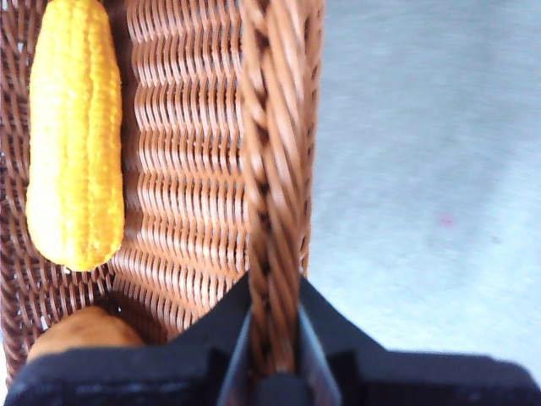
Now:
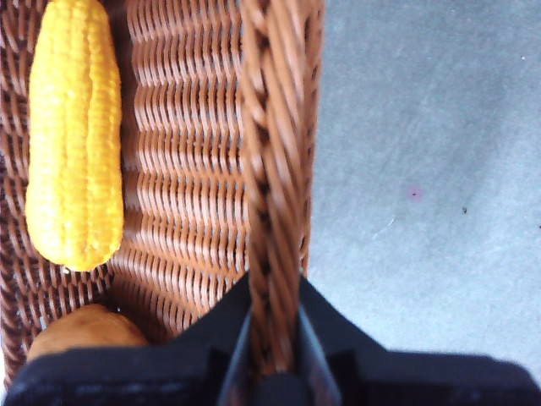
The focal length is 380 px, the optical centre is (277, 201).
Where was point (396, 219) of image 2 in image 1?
[427, 245]
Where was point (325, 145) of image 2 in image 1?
[358, 166]
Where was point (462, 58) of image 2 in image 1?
[502, 89]
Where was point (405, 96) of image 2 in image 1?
[442, 123]
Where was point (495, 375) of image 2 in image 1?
on the gripper
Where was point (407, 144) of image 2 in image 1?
[442, 170]
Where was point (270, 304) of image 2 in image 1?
moved
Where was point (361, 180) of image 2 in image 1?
[392, 204]
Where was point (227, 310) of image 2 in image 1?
on the gripper
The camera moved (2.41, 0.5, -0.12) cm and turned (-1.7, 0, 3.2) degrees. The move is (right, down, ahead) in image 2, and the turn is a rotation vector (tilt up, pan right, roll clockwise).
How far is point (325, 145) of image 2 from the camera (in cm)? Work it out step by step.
Same point in image 1: (358, 166)
Lens distortion: small
With the camera's turn undone = (358, 166) rotated by (1.7, 0, -3.2) degrees = (356, 150)
Parallax in x = 356 − 325 = 31 px
Pixels from centre = 356 − 277 = 79 px
Depth = (focal length × move right − pixels from centre × move ahead) ÷ parallax = (380 × 2.41 − 79 × (-0.12)) ÷ 31 = (915.8 − (-9.48)) ÷ 31 = 925.28 ÷ 31 = 29.8 cm
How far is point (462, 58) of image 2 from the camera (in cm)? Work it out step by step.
Same point in image 1: (502, 89)
Lens distortion: small
With the camera's turn undone = (502, 89) rotated by (1.7, 0, -3.2) degrees = (497, 64)
Parallax in x = 497 − 462 = 35 px
Pixels from centre = 497 − 277 = 220 px
Depth = (focal length × move right − pixels from centre × move ahead) ÷ parallax = (380 × 2.41 − 220 × (-0.12)) ÷ 35 = (915.8 − (-26.4)) ÷ 35 = 942.2 ÷ 35 = 26.9 cm
